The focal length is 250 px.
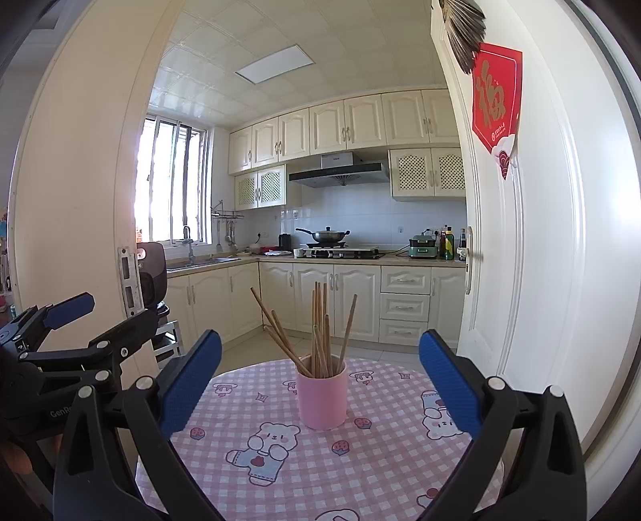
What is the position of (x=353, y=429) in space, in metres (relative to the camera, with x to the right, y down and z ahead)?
(0.054, 0.268, 0.324)

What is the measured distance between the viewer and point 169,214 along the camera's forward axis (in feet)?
6.791

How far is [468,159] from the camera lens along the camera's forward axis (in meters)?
0.720

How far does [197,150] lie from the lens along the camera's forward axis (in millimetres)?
2337

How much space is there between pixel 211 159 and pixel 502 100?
107.56 inches

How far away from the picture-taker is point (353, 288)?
2.018 meters

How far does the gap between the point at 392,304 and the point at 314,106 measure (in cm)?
198.0

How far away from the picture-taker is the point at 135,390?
0.059 metres

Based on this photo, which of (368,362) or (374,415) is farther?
(368,362)

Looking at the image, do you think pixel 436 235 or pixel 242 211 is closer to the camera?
pixel 436 235

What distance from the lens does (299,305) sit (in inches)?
88.93

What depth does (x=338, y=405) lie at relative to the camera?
332 mm

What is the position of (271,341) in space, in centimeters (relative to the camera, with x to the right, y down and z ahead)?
(-45.6, 75.5, 220.5)

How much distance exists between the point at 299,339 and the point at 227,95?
240.6 centimetres

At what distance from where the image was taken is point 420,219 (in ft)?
7.179

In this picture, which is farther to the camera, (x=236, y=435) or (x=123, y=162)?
(x=123, y=162)

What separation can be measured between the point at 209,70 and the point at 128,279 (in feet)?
6.096

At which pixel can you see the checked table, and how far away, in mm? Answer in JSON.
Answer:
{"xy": [360, 460], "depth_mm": 255}
